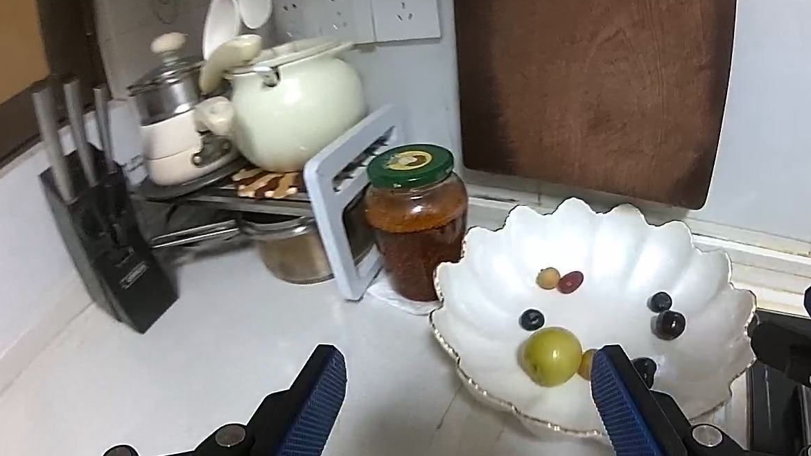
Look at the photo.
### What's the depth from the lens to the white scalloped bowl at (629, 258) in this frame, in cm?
44.1 cm or so.

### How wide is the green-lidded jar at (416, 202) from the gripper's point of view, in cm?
Somewhere near 9.4 cm.

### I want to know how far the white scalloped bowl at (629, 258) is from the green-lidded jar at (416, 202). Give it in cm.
roughly 23.5 cm

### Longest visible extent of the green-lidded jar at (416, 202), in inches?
Probably 6.3 in.

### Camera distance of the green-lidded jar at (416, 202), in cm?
About 38.7 cm from the camera.

